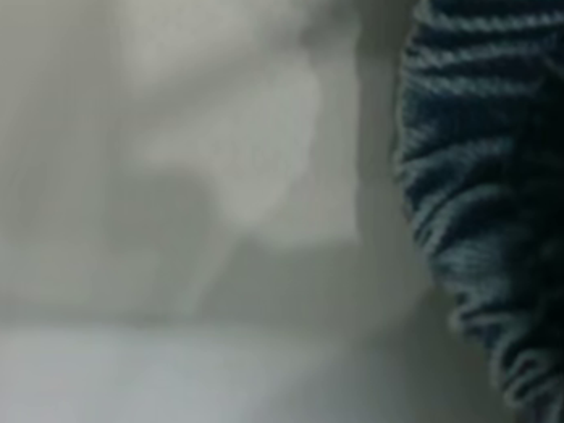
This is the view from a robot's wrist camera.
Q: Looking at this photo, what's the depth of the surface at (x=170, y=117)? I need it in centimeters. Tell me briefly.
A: Roughly 15.1 cm from the viewpoint.
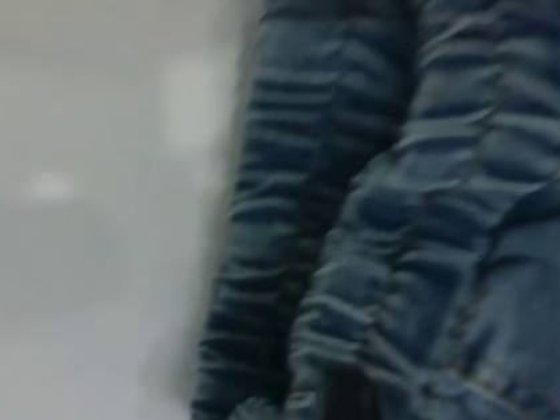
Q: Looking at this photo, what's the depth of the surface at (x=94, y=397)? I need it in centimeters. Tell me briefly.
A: Roughly 22.8 cm from the viewpoint.
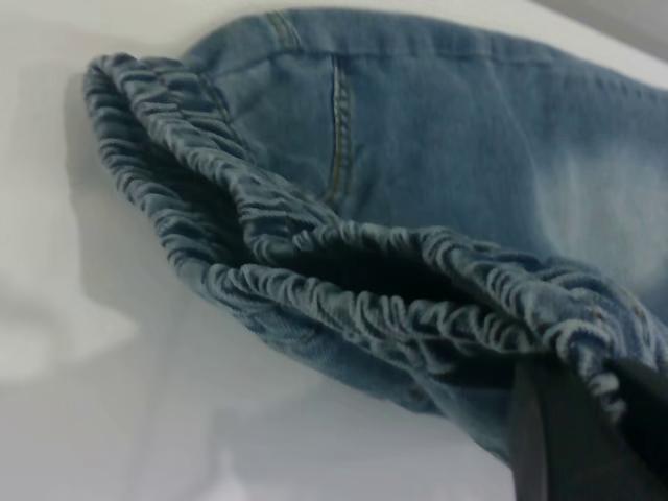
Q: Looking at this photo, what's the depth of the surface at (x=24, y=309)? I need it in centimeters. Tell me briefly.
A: Roughly 22.5 cm from the viewpoint.
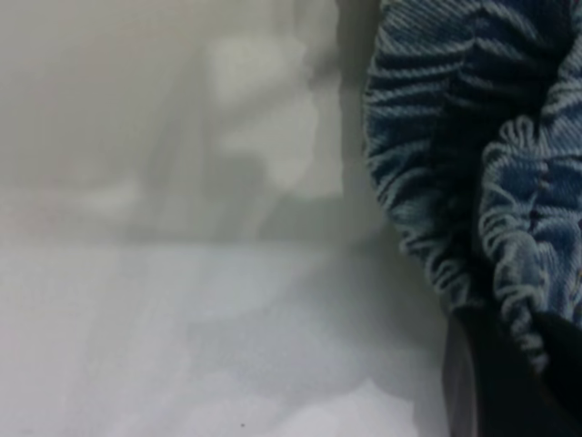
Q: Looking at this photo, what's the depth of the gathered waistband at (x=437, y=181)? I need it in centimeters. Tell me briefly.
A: Roughly 13.2 cm from the viewpoint.
